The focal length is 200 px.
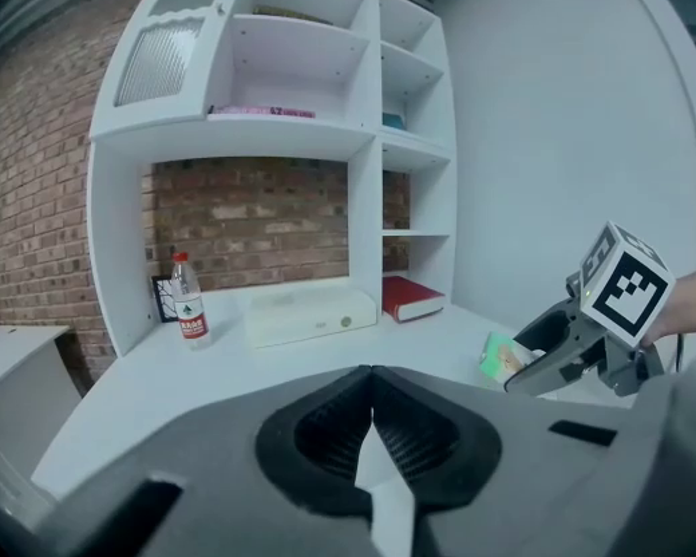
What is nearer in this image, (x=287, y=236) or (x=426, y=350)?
(x=426, y=350)

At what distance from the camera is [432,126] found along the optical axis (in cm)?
56.8

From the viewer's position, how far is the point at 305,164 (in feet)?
2.219

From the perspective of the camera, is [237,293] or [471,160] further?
[471,160]

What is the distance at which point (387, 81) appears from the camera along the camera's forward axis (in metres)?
0.543

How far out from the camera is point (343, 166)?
2.374 feet

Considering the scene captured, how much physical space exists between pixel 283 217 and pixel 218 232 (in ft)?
0.758

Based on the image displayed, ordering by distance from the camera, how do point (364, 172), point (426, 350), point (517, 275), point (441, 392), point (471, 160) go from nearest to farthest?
point (441, 392), point (426, 350), point (364, 172), point (517, 275), point (471, 160)

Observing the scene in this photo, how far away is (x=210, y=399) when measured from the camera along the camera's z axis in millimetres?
287

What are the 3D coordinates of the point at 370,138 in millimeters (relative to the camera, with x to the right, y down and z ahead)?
(52, -370, 463)

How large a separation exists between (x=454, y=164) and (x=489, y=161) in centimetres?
36.6

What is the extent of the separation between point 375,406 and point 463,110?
125.1cm

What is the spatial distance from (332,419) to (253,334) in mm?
425

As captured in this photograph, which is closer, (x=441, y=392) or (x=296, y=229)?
(x=441, y=392)

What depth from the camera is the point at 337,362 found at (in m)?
0.398

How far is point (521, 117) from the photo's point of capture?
0.504 meters

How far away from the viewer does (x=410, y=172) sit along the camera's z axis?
0.701m

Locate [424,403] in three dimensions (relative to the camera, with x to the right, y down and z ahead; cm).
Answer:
(2.6, 4.5, 6.2)

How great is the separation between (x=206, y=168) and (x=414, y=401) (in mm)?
827

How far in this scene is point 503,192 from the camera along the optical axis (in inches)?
26.55

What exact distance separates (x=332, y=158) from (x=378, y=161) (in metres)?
0.237

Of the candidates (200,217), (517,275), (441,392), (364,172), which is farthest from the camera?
(517,275)

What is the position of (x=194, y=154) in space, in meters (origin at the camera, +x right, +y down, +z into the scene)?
(-0.472, -0.364, 0.478)
